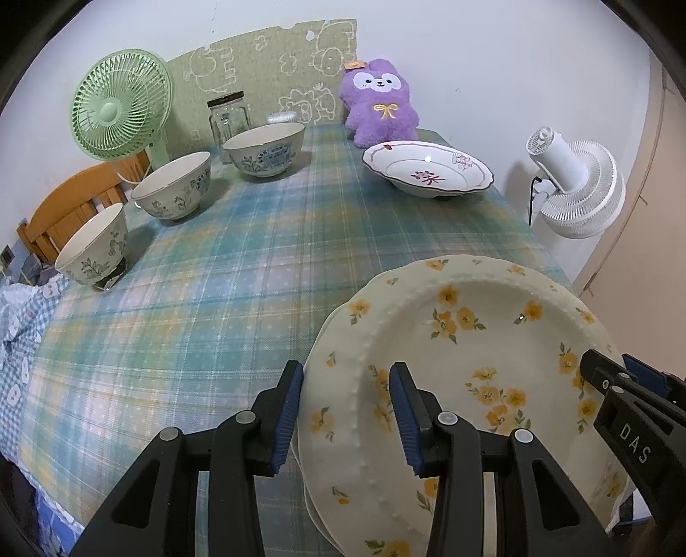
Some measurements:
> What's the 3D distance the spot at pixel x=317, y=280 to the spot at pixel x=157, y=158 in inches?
19.1
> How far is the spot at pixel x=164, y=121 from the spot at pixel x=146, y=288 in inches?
12.2
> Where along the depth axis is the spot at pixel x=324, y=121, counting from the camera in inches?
19.6
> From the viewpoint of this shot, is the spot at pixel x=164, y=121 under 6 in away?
No.
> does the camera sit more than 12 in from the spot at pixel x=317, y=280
No.
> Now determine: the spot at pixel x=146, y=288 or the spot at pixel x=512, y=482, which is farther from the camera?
spot at pixel x=146, y=288
